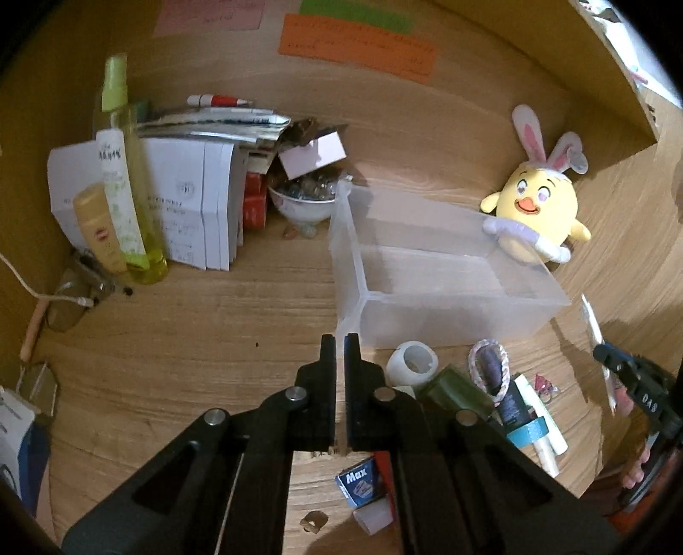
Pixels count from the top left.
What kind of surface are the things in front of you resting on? They are resting on a light brown wood-grain surface, like a desk or shelf.
In this image, is point (438, 254) over 50 centimetres away from the camera? No
what depth is the yellow chick plush at (534, 209) at
Use cm. Tell me briefly. Maybe 32.3 centimetres.
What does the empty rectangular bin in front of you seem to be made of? It seems to be made of translucent, whitish plastic.
In terms of depth, which comes first from the camera: point (432, 381) or point (551, 305)? Tell me briefly. Point (432, 381).
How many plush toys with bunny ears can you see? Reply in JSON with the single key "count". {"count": 1}
